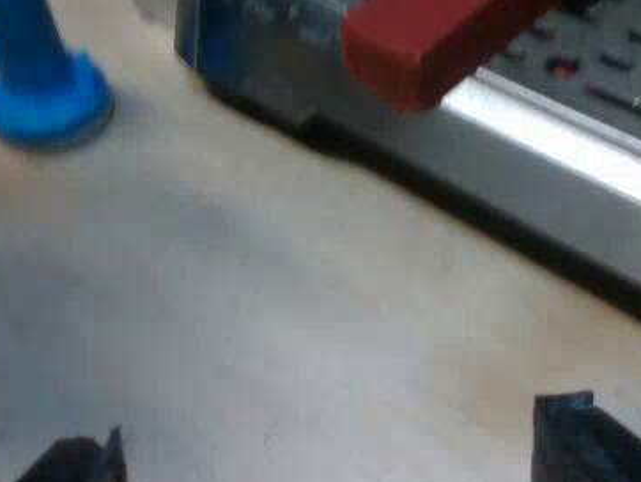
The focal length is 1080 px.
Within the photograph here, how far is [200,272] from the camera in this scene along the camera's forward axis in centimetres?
37.8

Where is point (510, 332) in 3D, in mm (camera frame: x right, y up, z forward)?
(61, -29, 345)

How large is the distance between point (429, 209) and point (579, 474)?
0.290m

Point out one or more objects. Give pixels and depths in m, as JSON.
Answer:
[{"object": "tamper", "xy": [30, 52], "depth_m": 0.411}]

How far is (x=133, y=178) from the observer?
0.417 metres

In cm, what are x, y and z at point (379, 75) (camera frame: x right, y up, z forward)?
(1.1, 3.2, 20.6)

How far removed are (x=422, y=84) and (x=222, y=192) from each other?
0.213m

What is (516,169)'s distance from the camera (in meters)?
0.336

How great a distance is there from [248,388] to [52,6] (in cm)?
25.1

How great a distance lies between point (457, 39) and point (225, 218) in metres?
0.205

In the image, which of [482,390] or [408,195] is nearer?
[482,390]

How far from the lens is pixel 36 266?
0.388 meters

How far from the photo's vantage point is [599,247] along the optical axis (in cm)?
32.6

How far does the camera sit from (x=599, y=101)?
33.2cm

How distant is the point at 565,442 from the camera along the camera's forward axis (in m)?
0.105

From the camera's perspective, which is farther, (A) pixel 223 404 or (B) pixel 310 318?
(B) pixel 310 318

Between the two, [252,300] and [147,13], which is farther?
[147,13]

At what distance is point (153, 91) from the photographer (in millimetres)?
454
